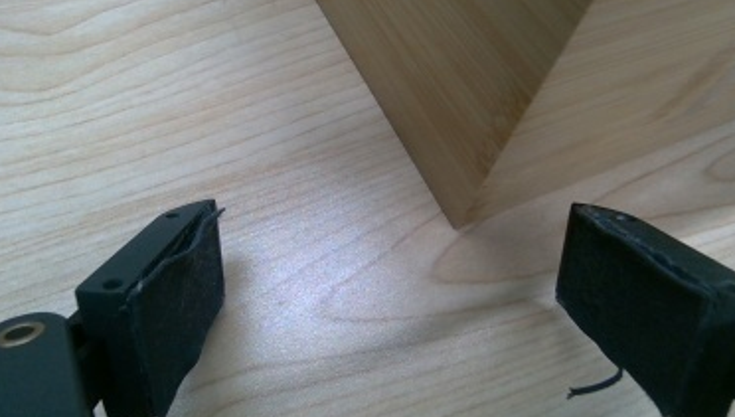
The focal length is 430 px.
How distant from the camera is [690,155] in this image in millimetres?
131

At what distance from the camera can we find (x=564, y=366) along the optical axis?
0.098 m

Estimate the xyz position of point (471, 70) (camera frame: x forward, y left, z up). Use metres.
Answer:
(0.083, -0.020, 0.026)

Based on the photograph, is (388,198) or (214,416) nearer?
(214,416)

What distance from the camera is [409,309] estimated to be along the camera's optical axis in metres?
0.101

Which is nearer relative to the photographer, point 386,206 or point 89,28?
point 386,206

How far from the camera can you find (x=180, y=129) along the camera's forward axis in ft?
0.398

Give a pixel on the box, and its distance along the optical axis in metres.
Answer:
(457,91), 0.090 metres

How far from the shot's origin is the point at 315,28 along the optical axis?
0.478 feet

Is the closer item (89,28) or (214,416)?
(214,416)

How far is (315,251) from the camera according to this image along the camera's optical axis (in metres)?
0.106

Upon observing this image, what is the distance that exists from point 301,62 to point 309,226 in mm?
59

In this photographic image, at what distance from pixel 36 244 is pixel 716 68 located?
16.0 centimetres

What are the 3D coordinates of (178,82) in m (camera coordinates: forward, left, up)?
(0.130, 0.058, 0.039)

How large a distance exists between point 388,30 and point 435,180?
4.0 cm

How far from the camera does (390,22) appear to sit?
0.107 m

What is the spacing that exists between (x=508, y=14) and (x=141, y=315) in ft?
0.235

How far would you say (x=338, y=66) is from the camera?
0.138 metres
